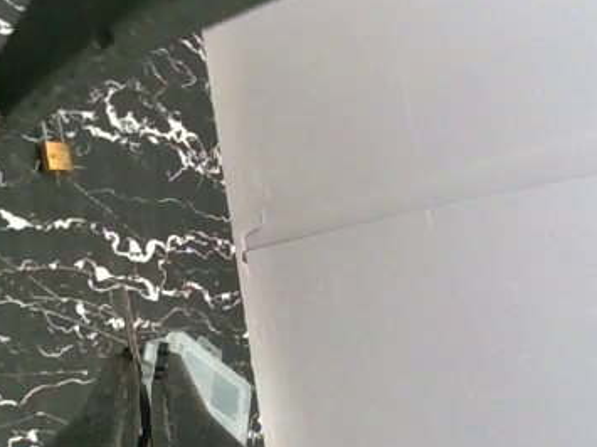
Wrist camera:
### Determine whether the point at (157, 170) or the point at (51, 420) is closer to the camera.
the point at (51, 420)

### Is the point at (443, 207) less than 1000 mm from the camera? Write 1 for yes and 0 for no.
1

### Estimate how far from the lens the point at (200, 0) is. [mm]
132 mm

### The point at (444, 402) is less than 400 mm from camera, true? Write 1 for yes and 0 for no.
0

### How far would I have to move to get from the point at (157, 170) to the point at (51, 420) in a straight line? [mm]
317 mm

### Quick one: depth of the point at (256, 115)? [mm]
934 mm

